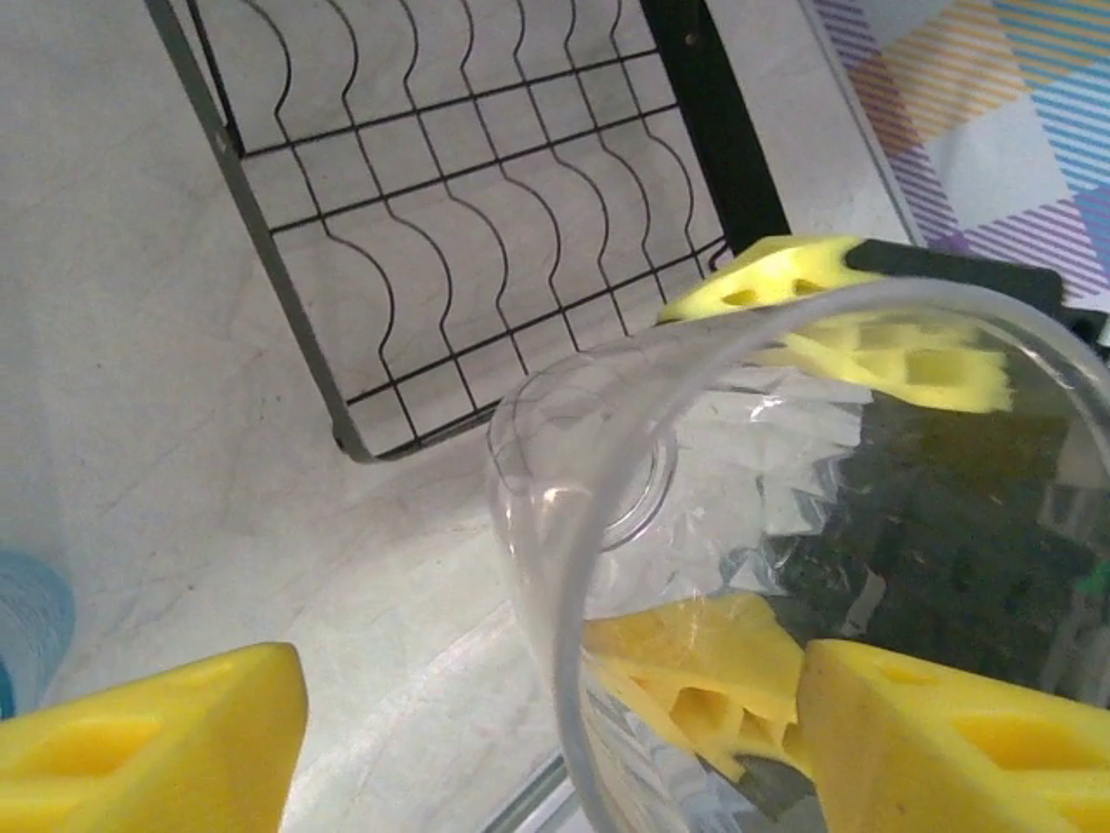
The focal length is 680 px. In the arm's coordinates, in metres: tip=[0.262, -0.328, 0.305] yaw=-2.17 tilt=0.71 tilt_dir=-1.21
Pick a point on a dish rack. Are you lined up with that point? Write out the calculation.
Dish rack: pixel (476, 186)
Going straight down, the gripper lands at: (300, 544)
Error right in the picture ≈ 0.090 m
Error up in the picture ≈ 0.203 m
Picture right, in the arm's axes = (cos(yaw), sin(yaw)) = (cos(-2.17), sin(-2.17)) = (-0.564, -0.826)
Picture up, in the arm's axes = (-sin(yaw), cos(yaw)) = (0.826, -0.564)
Move = error right × picture right + error up × picture up = 0.090 × (-0.564, -0.826) + 0.203 × (0.826, -0.564) = (0.117, -0.189) m
New position = tip + move = (0.262, -0.328) + (0.117, -0.189) = (0.379, -0.517) m
Distance to move = √(0.117² + (-0.189)²) = 0.222 m
Lined up (within 0.02 m)? 0.222 ≥ 0.02, so no
